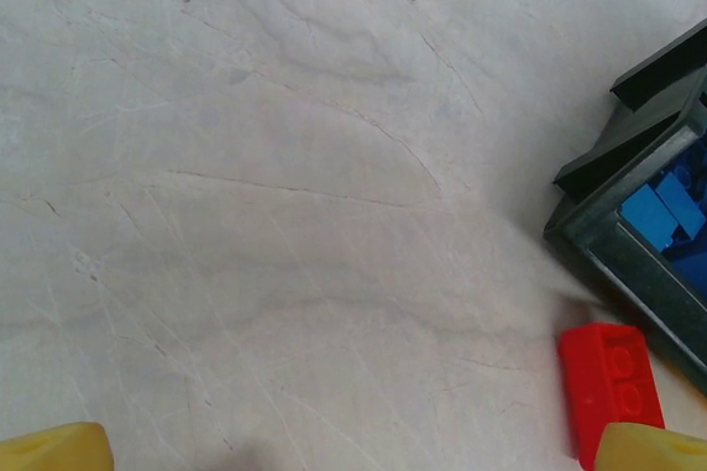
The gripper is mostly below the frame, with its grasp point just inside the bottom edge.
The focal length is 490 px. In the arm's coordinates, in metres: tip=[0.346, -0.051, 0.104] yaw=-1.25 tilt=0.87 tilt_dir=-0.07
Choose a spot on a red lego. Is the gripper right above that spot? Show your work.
Red lego: pixel (611, 388)
Where the gripper would land: (251, 444)
Offset right in the image ≈ 0.142 m
Offset up in the image ≈ 0.019 m
Image right, in the arm's axes = (cos(yaw), sin(yaw)) = (cos(-1.25), sin(-1.25)) = (0.315, -0.949)
Image up, in the arm's axes = (-sin(yaw), cos(yaw)) = (0.949, 0.315)
Move = offset right × image right + offset up × image up = 0.142 × (0.315, -0.949) + 0.019 × (0.949, 0.315) = (0.063, -0.129) m
Goal = tip + move = (0.346, -0.051) + (0.063, -0.129) = (0.409, -0.180) m
Length of the move = √(0.063² + (-0.129)²) = 0.144 m
Lined up (within 0.02 m)? 0.144 ≥ 0.02, so no
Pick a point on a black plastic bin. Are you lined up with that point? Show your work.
Black plastic bin: pixel (676, 320)
Where the gripper would land: (251, 444)
Offset right in the image ≈ 0.173 m
Offset up in the image ≈ 0.048 m
Image right, in the arm's axes = (cos(yaw), sin(yaw)) = (cos(-1.25), sin(-1.25)) = (0.315, -0.949)
Image up, in the arm's axes = (-sin(yaw), cos(yaw)) = (0.949, 0.315)
Move = offset right × image right + offset up × image up = 0.173 × (0.315, -0.949) + 0.048 × (0.949, 0.315) = (0.100, -0.149) m
Goal = tip + move = (0.346, -0.051) + (0.100, -0.149) = (0.446, -0.200) m
Length of the move = √(0.100² + (-0.149)²) = 0.179 m
Lined up (within 0.02 m)? 0.179 ≥ 0.02, so no
